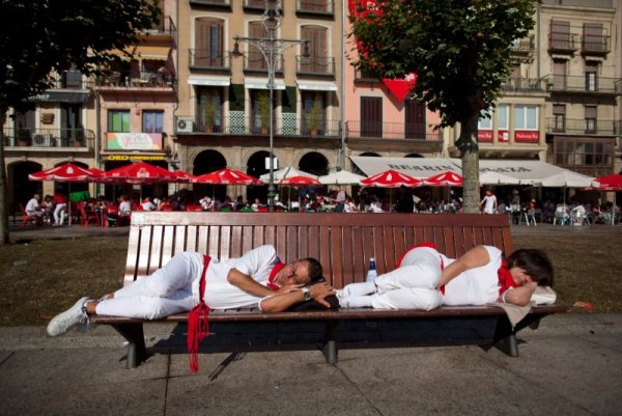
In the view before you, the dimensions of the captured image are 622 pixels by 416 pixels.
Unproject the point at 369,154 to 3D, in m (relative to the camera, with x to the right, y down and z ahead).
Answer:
(3.55, -3.27, 29.50)

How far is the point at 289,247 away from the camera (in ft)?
14.1

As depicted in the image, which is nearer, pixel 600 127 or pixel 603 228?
pixel 603 228

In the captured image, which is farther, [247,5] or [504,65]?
[247,5]

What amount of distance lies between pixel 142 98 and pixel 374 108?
13.7 meters

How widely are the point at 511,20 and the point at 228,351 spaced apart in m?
8.23

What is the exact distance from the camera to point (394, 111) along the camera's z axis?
30031 mm

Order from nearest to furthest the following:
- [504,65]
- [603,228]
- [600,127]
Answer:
[504,65]
[603,228]
[600,127]

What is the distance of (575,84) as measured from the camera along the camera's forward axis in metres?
32.9

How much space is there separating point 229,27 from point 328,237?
26689 millimetres

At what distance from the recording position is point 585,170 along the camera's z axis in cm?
3200

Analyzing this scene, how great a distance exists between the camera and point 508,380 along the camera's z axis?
3.26 m

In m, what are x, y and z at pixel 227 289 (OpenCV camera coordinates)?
(-0.58, 0.57, 3.37)

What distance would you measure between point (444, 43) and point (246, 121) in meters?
19.9

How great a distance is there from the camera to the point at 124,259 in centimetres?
779

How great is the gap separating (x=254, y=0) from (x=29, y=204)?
17.3 m

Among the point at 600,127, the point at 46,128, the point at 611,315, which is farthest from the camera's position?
the point at 600,127

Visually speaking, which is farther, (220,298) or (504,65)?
(504,65)

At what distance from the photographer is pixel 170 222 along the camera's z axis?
4.11 meters

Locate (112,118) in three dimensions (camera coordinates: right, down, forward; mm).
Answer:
(-11432, -5134, 28031)

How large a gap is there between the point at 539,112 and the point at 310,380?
32.6m

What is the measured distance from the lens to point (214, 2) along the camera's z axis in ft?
92.0

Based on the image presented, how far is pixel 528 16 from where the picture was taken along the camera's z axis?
31.5 feet
